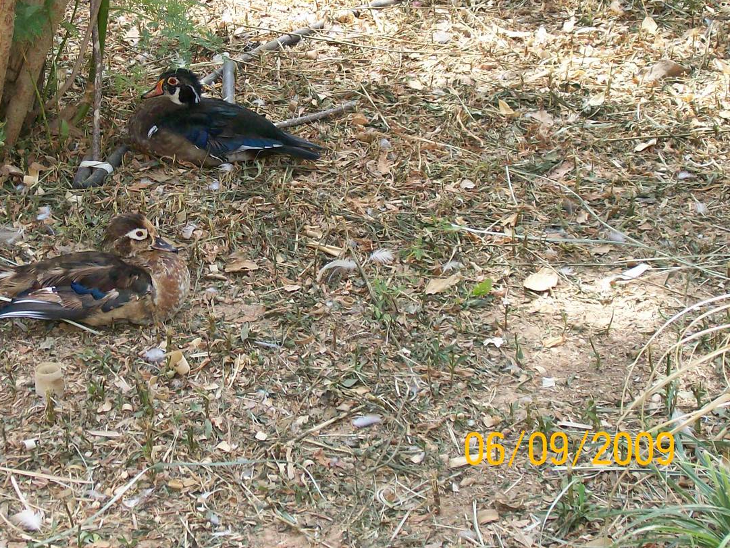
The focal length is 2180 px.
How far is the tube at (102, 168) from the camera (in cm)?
403.7
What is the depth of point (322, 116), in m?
4.304
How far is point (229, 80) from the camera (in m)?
4.298
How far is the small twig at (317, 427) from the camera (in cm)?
311.6
